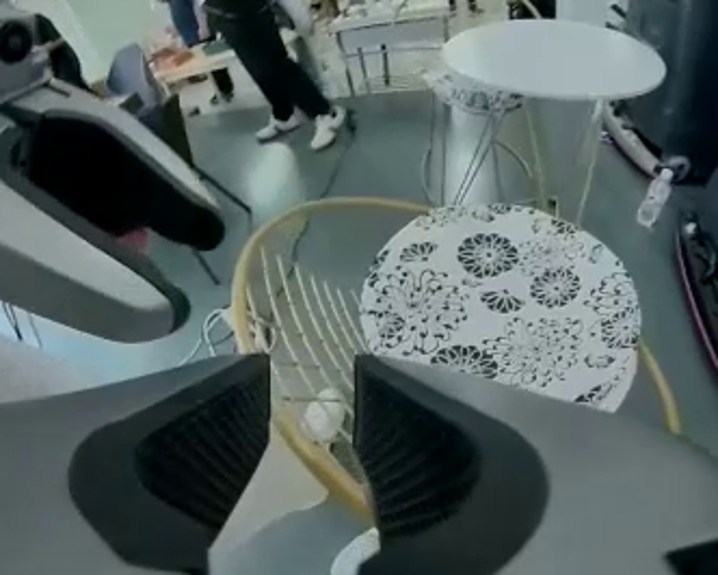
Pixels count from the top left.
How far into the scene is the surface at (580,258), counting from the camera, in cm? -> About 48.2 centimeters.
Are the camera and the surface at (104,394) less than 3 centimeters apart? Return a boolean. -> False
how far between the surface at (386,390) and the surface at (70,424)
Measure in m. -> Just about 0.078 meters.
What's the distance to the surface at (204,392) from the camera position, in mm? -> Estimated at 86 millimeters.
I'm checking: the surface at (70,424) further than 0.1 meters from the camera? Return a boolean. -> False
